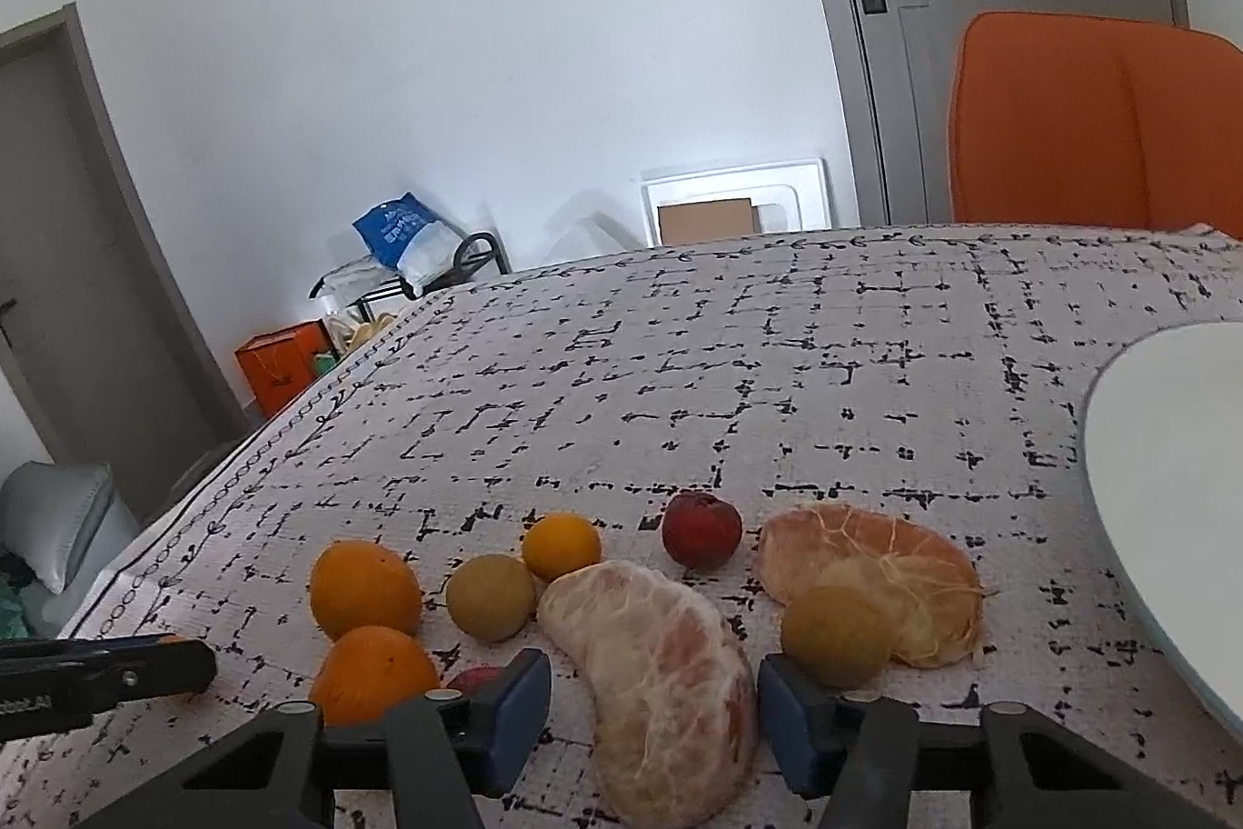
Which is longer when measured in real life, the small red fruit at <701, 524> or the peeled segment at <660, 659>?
The peeled segment.
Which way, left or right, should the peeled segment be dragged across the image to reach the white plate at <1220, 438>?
Right.
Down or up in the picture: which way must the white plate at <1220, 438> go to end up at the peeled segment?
Down.
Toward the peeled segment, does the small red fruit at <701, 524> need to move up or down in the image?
Down.
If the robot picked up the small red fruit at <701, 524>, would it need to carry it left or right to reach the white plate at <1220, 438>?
Right.
